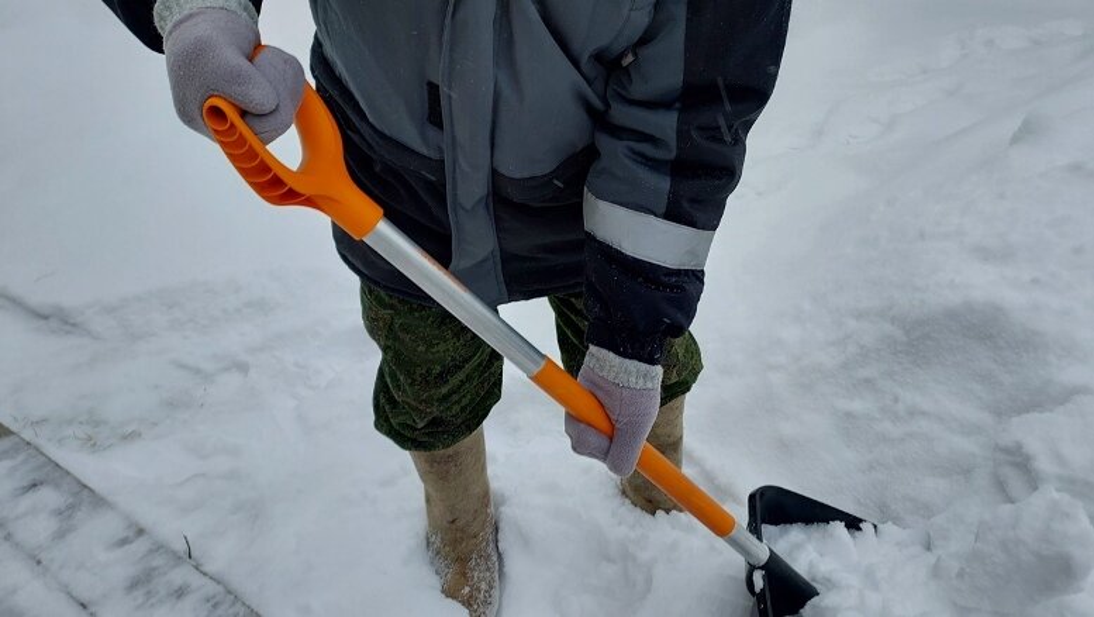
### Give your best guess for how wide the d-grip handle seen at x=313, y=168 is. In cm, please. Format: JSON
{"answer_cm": 12.1}

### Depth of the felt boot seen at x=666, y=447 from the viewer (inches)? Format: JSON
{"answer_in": 63.9}

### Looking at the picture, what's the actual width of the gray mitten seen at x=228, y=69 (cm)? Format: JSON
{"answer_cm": 12.5}

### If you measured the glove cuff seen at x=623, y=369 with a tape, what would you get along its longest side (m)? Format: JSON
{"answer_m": 0.099}

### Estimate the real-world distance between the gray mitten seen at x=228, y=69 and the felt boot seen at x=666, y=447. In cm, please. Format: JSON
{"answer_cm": 95.5}

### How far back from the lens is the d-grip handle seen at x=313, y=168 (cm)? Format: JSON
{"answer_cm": 108.9}

